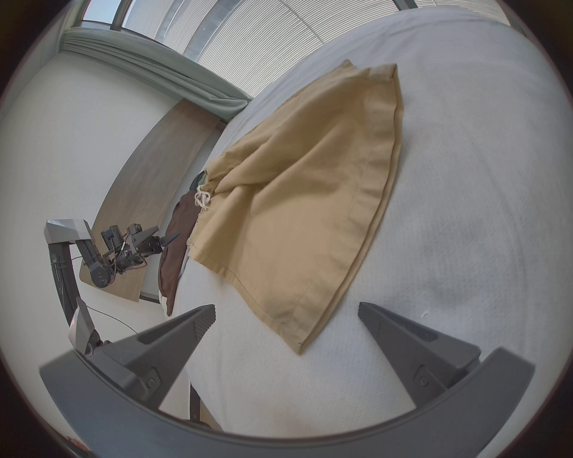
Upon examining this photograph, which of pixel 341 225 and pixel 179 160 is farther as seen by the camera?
pixel 179 160

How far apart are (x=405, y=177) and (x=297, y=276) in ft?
0.34

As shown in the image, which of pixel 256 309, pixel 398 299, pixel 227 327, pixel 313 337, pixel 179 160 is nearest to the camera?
pixel 398 299

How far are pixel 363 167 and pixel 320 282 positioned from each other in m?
0.09

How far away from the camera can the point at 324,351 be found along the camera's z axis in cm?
8.0

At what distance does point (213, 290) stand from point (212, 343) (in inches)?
3.00

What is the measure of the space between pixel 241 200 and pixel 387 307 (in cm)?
19.8

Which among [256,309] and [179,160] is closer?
[256,309]

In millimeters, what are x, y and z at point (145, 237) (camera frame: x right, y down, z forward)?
(-302, 18, 260)

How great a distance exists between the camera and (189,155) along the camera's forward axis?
36.92 inches

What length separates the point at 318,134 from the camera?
128 millimetres

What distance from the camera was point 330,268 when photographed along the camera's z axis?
10.1 centimetres

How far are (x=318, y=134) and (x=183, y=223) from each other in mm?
478

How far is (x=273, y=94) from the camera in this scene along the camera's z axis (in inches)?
19.05

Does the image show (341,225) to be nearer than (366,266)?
No

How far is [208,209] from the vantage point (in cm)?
33.0

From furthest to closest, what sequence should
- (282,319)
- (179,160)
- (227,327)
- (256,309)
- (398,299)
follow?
(179,160) > (227,327) > (256,309) > (282,319) > (398,299)

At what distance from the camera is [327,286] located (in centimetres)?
9.7

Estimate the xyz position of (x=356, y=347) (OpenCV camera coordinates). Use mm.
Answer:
(39, 66, 68)

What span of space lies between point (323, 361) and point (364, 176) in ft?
0.42

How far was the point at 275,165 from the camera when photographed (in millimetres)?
164

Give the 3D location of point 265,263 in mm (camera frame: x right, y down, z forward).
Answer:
(-20, 33, 149)

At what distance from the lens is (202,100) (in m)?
0.87
